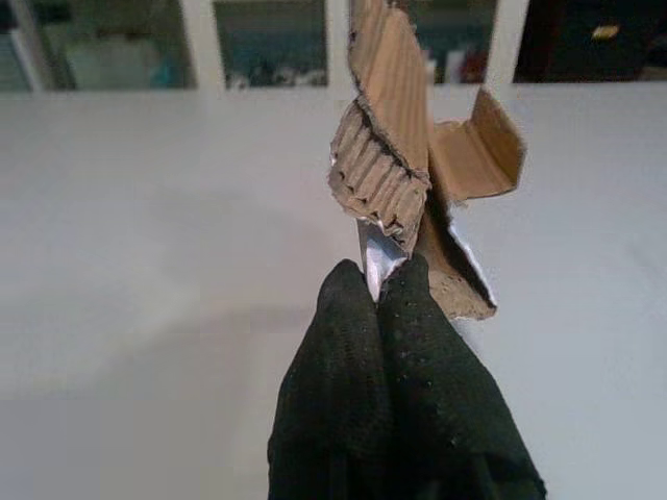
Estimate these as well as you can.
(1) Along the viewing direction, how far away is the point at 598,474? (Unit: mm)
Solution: Approx. 141 millimeters
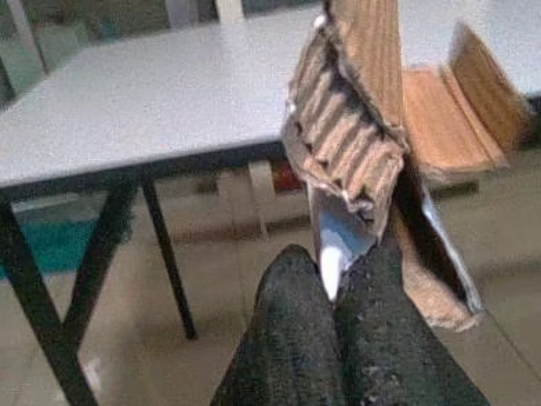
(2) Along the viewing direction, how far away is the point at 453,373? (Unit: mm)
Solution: Approx. 66 millimeters
